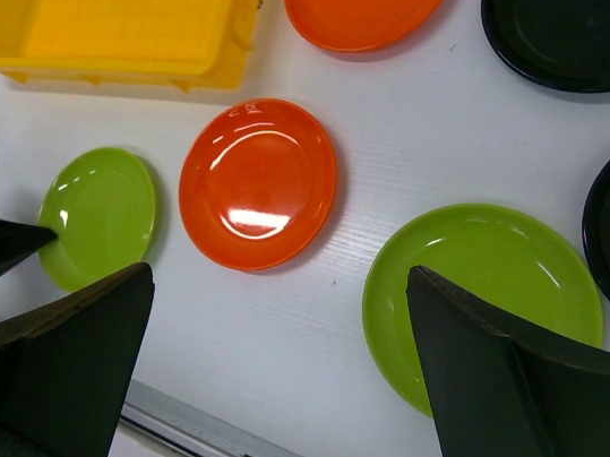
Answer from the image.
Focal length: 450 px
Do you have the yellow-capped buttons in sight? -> no
Give the pixel coordinates of an orange plate. -> (x=258, y=182)
